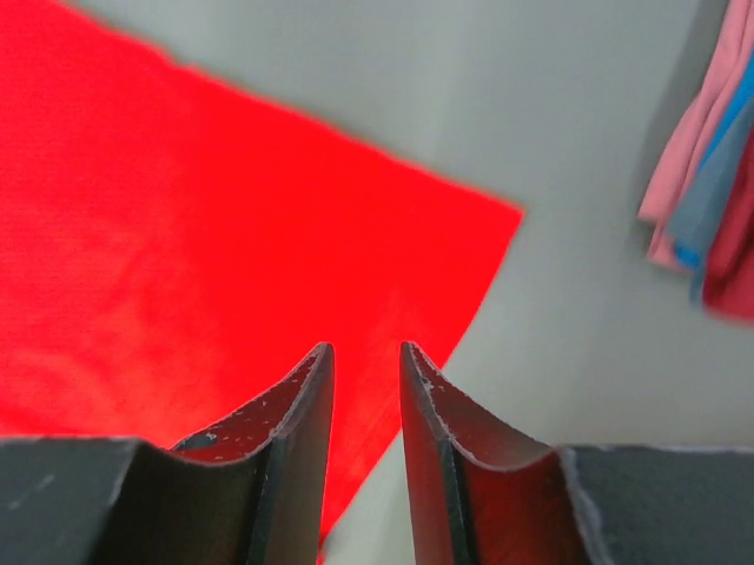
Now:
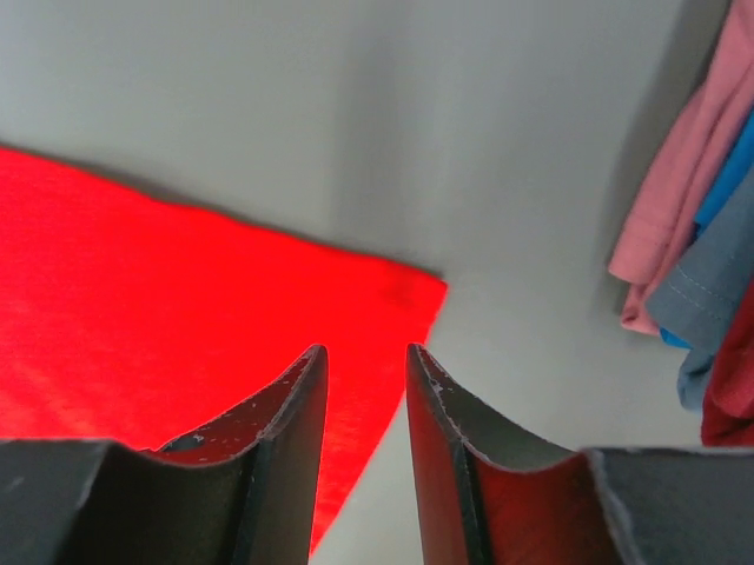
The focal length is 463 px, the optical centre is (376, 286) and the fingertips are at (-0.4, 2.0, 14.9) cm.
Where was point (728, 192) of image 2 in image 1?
[717, 141]
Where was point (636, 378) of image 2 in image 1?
[659, 307]
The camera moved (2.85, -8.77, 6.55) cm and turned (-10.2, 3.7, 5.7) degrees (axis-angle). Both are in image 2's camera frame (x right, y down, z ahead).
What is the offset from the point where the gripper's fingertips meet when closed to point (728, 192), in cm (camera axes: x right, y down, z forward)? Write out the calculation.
In image 1: (717, 141)
Lens distortion: small
Without the rotation = (717, 141) rotated by (10.2, -3.7, -5.7) degrees = (677, 19)
Parallax in y = 19 - 192 = -173 px
Pixels from centre = 19 - 286 = -267 px
Depth = (focal length * move down - pixels from centre * move ahead) / parallax = (463 * (-8.77) - (-267) * 6.55) / (-173) = (-4060.51 - (-1748.85)) / (-173) = -2311.66 / (-173) = 13.4 cm
Right of the camera = (x - centre x) * depth / focal length = (728 - 376) * 13.4 / 463 = 10.2 cm
Down from the camera = (y - centre y) * depth / focal length = (192 - 286) * 13.4 / 463 = -2.7 cm
Offset = (right, down, depth) - fingertips = (10.2, -2.7, 13.4) - (-0.4, 2.0, 14.9) = (10.6, -4.7, -1.5) cm
Between the fingers? no
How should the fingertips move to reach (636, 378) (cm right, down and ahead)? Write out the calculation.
In image 1: (659, 307)
Lens distortion: small
Without the rotation = (659, 307) rotated by (10.2, -3.7, -5.7) degrees = (619, 199)
Parallax in y = 199 - 378 = -179 px
Pixels from centre = 199 - 286 = -87 px
Depth = (focal length * move down - pixels from centre * move ahead) / parallax = (463 * (-8.77) - (-87) * 6.55) / (-179) = (-4060.51 - (-569.85)) / (-179) = -3490.66 / (-179) = 19.5 cm
Right of the camera ~ 11.1 cm
Down from the camera ~ 3.9 cm
Offset = (right, down, depth) - fingertips = (11.1, 3.9, 19.5) - (-0.4, 2.0, 14.9) = (11.5, 1.9, 4.6) cm
Between the fingers? no
